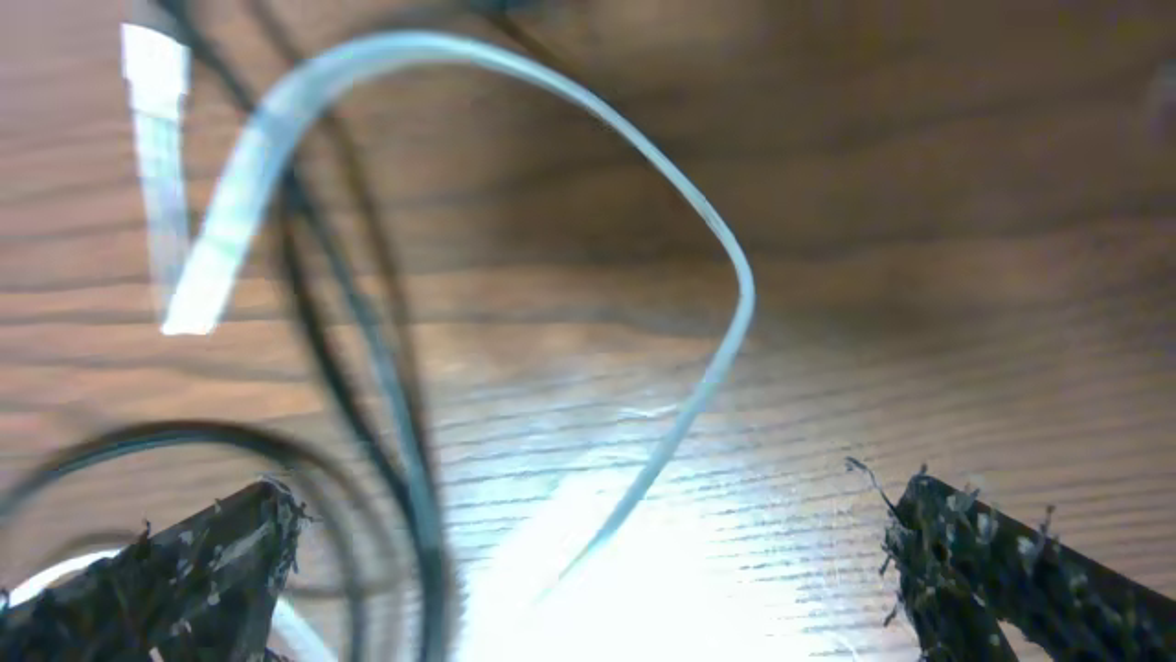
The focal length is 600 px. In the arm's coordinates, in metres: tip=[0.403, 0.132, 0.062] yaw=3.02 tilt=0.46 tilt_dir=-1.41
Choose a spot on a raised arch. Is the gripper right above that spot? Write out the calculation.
Raised arch: pixel (724, 234)
Spot straight below the gripper: (617, 462)
Error right in the picture ≈ 0.027 m
Error up in the picture ≈ 0.061 m
Picture right, in the arm's axes = (cos(yaw), sin(yaw)) = (cos(3.02), sin(3.02)) = (-0.993, 0.121)
Picture up, in the arm's axes = (-sin(yaw), cos(yaw)) = (-0.121, -0.993)
Move = error right × picture right + error up × picture up = 0.027 × (-0.993, 0.121) + 0.061 × (-0.121, -0.993) = (-0.034, -0.057) m
Goal = tip + move = (0.403, 0.132) + (-0.034, -0.057) = (0.369, 0.075) m
Length of the move = √((-0.034)² + (-0.057)²) = 0.066 m
Lined up (within 0.02 m)? 0.066 ≥ 0.02, so no
